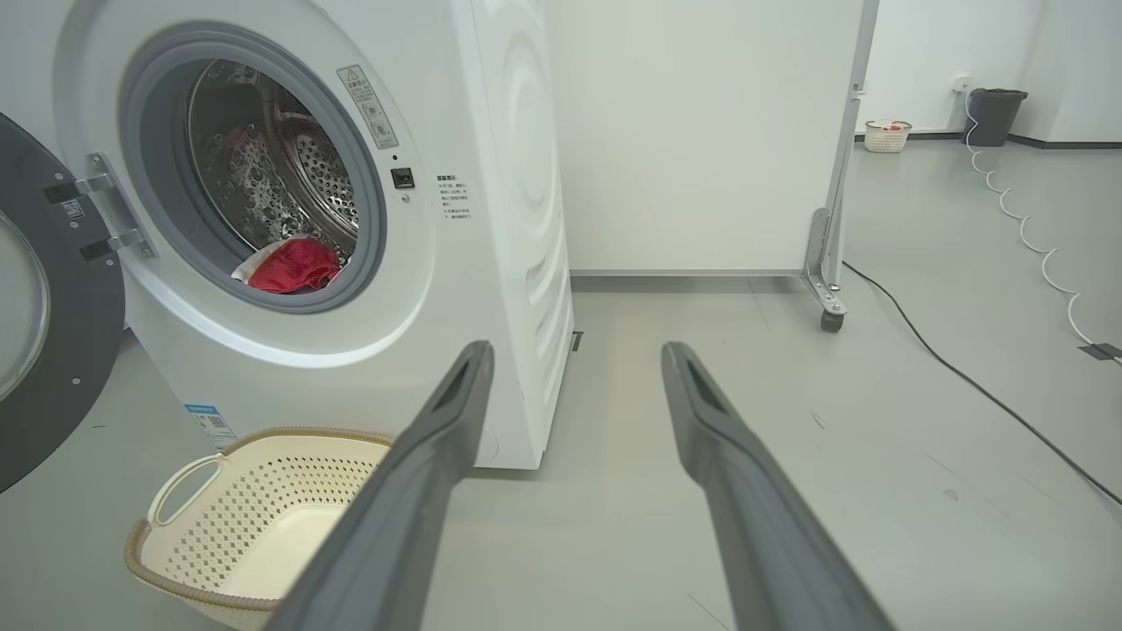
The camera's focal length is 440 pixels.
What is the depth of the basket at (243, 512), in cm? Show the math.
True size ≈ 24.1 cm
Edges: (183, 599), (303, 428)
Size in the image = √((303 − 183)² + (599 − 428)²) = 209 px
Distance from the camera = focal length × true size / size in the image = 440 × 24.1 / 209 = 50.7 cm
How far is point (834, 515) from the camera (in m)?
0.60
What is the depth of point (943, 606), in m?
0.49
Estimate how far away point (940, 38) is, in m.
2.14
